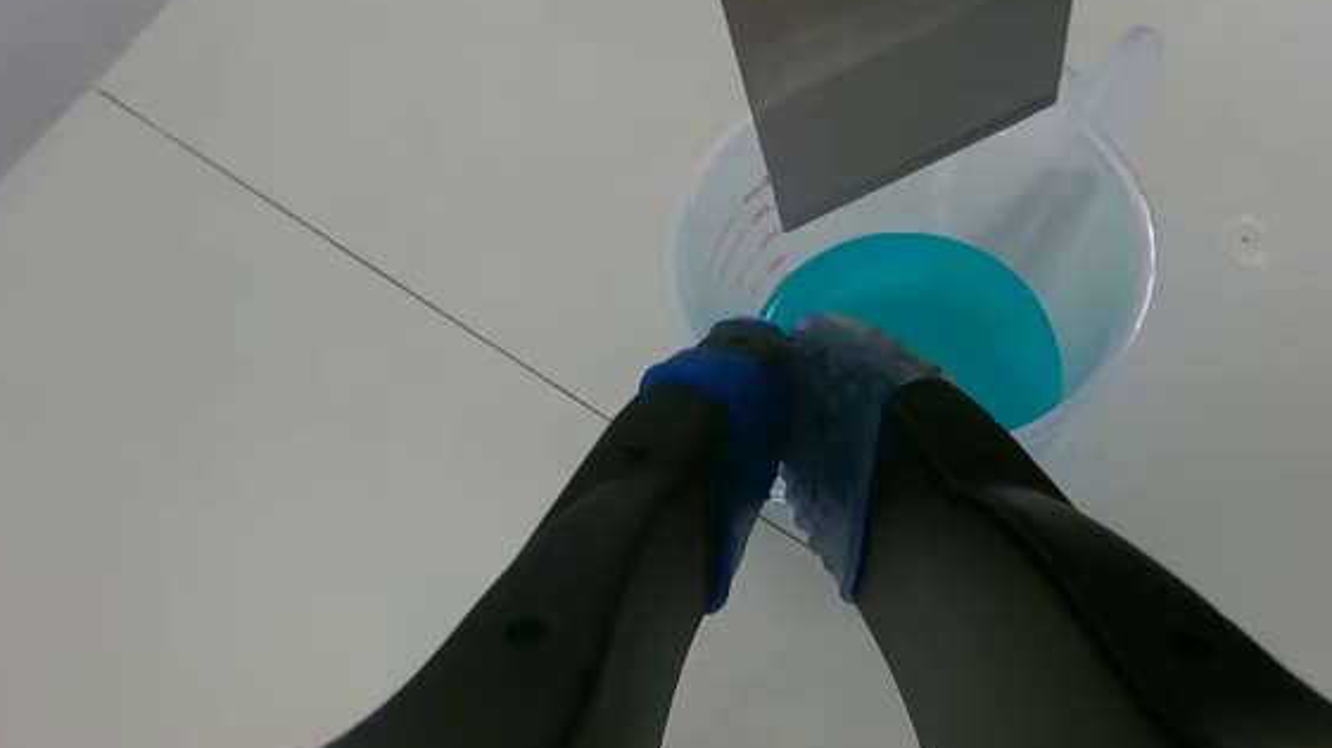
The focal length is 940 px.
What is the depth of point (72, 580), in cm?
28.9
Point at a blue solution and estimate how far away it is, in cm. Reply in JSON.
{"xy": [931, 290], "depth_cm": 24.2}
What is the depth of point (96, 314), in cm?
33.2
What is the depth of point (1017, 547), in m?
0.072
